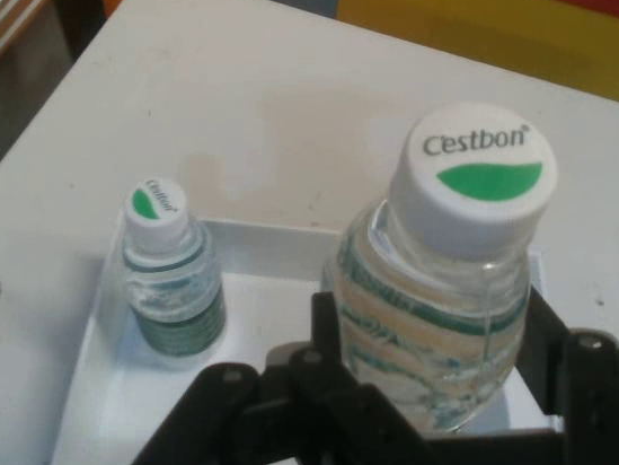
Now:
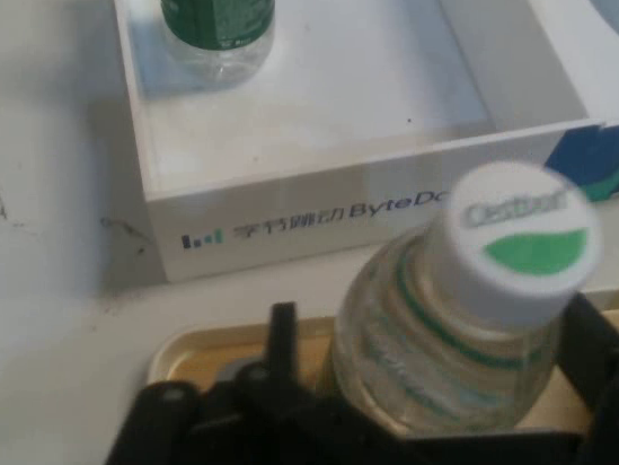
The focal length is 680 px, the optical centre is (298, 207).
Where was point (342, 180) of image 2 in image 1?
out of view
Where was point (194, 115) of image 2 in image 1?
[144, 387]
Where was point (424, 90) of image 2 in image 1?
hidden
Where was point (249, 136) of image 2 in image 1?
hidden
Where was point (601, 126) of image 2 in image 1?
out of view
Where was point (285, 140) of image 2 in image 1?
hidden
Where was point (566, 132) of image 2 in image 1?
out of view
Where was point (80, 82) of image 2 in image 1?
[74, 334]
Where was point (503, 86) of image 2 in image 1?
hidden
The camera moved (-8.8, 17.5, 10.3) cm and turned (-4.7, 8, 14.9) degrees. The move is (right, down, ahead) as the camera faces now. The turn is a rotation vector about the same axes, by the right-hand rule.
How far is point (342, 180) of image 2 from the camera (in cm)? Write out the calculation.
Match in image 1: out of view, so can't triangulate
Depth by eye ≈ 28.6 cm
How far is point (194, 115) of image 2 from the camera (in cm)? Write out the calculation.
Match in image 1: (144, 387)
Lens distortion: small
With the camera's turn undone = (144, 387) rotated by (4.7, -8, -14.9) degrees = (92, 381)
Disparity in y = 381 − 115 = 266 px
Pixels from centre = 381 − 207 = 174 px
Depth = (focal length × move down − pixels from centre × move ahead) / disparity = (680 × 17.5 − 174 × 10.3) / 266 = (11900 − 1792.2) / 266 = 10107.8 / 266 = 38.0 cm
